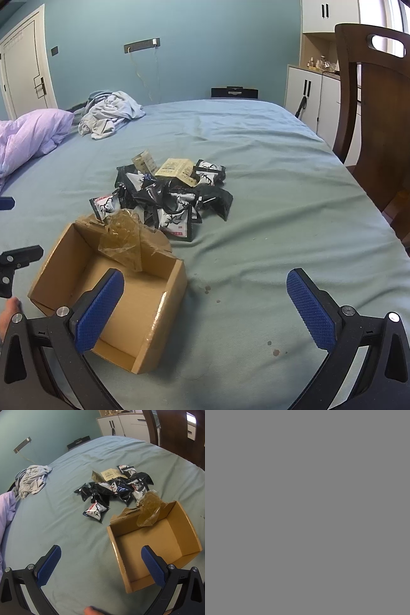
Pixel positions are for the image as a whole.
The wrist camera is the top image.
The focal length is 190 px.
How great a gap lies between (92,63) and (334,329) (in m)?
2.315

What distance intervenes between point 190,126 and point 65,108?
205.5cm

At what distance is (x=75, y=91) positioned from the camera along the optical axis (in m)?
1.531

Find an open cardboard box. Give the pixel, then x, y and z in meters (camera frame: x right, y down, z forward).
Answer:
[137,305], at (-0.087, 0.128, 0.220)

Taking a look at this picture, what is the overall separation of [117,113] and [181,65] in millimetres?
1159

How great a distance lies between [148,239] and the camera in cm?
21.4

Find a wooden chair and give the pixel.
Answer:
(395, 126)

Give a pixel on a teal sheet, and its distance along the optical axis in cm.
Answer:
[269,236], 29.2 cm

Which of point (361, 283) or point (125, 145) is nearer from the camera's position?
point (361, 283)

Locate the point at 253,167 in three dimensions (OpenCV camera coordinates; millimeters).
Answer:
(109, -84, 433)

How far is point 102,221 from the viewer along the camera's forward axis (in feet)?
0.722

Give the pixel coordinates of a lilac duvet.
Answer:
[17, 142]

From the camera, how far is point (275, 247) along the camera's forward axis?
0.277 meters

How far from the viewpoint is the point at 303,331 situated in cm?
18.0

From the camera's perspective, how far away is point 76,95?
61.53 inches

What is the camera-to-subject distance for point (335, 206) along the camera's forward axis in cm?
33.6

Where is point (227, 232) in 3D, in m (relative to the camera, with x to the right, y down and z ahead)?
(0.035, 0.043, 0.301)

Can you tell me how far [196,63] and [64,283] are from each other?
1858mm

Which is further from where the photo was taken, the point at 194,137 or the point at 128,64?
the point at 128,64

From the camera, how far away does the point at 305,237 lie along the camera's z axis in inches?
11.28

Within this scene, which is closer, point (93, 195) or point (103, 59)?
point (93, 195)
